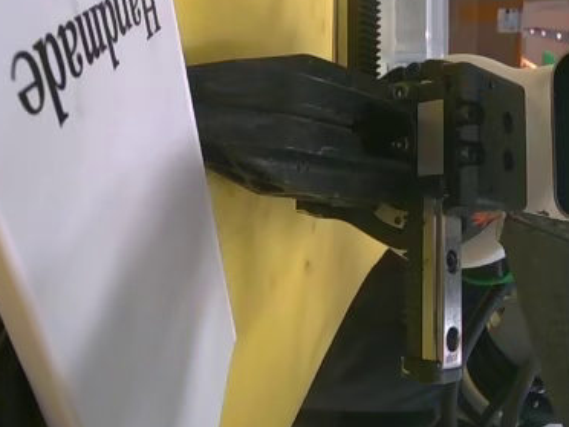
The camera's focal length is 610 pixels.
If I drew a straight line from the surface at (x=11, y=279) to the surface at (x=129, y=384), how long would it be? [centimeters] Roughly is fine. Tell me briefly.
About 3 cm, straight-line.
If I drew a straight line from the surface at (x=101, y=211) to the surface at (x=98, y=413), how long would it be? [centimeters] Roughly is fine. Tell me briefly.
About 2 cm, straight-line.
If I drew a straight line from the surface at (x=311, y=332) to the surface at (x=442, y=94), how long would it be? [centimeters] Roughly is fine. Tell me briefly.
About 12 cm, straight-line.
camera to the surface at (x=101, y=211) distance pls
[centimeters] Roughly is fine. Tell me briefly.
7 cm.
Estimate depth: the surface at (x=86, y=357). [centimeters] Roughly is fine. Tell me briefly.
6 cm from the camera.
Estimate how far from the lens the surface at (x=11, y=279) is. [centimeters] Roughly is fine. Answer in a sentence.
It's about 5 cm away.
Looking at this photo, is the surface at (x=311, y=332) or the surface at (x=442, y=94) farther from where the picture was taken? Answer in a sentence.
That's the surface at (x=311, y=332).
